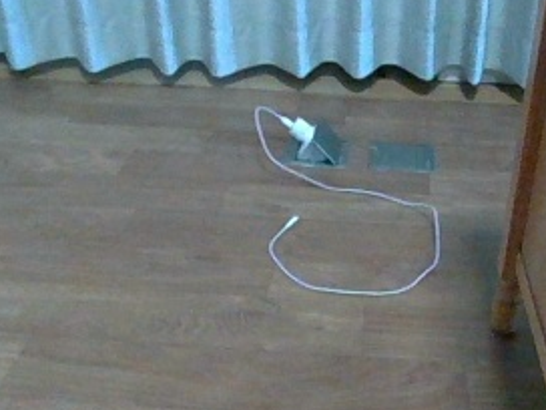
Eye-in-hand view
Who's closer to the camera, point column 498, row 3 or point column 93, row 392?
point column 93, row 392
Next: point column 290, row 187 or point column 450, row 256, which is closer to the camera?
point column 450, row 256
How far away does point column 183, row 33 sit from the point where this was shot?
about 179 centimetres
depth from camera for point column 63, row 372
about 96 centimetres
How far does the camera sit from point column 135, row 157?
about 151 centimetres
